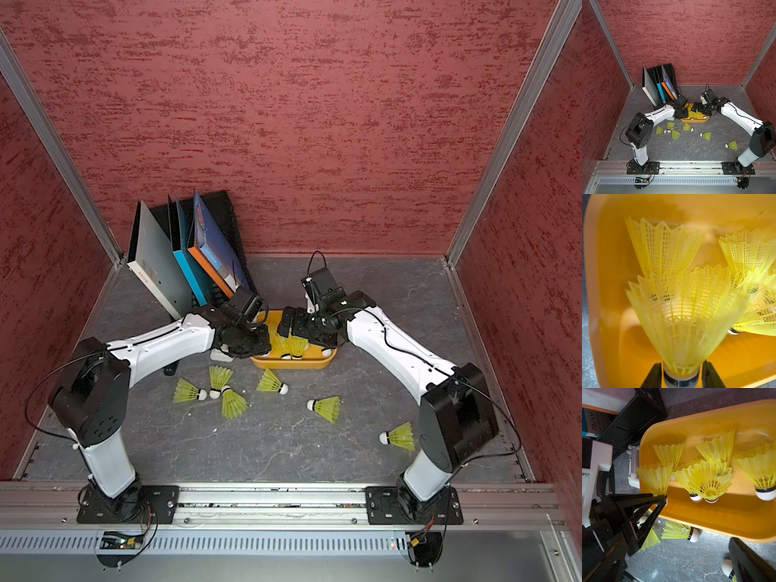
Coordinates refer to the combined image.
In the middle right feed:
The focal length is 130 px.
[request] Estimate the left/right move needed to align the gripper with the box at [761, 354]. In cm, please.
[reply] Right: 9.7 cm
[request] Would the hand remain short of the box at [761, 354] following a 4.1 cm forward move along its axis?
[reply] Yes
